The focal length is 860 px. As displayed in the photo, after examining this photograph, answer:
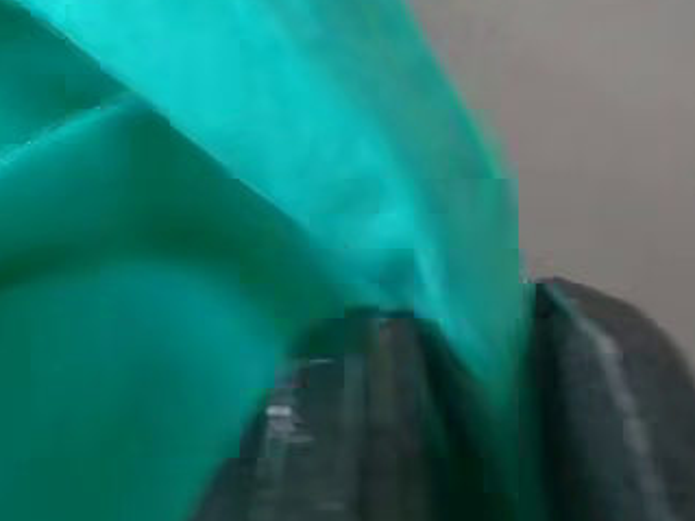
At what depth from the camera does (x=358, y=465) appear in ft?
0.21

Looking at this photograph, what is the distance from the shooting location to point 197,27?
9.4cm

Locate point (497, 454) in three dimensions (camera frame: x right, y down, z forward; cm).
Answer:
(1.4, 1.8, 7.8)

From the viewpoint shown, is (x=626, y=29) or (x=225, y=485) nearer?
(x=225, y=485)

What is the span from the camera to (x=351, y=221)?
3.44 inches

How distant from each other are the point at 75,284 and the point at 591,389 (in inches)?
2.43

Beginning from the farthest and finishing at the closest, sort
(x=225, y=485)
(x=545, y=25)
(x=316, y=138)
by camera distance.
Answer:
(x=545, y=25) → (x=316, y=138) → (x=225, y=485)

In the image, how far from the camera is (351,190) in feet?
0.29

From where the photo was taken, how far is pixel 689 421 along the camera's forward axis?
6.6cm

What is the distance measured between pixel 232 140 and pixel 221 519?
0.04 m

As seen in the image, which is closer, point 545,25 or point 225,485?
point 225,485

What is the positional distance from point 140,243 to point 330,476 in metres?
0.05

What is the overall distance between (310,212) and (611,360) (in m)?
0.03

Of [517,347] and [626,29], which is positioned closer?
[517,347]

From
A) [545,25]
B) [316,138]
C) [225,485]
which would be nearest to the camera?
[225,485]

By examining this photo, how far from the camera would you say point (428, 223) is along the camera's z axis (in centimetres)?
8.4

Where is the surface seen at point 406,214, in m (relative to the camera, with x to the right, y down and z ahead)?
(0.006, -0.004, 0.085)

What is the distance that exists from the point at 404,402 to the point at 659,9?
0.469 ft

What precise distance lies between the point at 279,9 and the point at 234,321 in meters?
0.04

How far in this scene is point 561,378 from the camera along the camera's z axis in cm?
7.5

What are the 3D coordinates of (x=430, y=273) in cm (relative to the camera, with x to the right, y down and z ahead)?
(0.8, 0.1, 8.3)

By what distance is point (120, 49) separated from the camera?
0.319 ft

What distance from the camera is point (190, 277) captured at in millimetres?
103
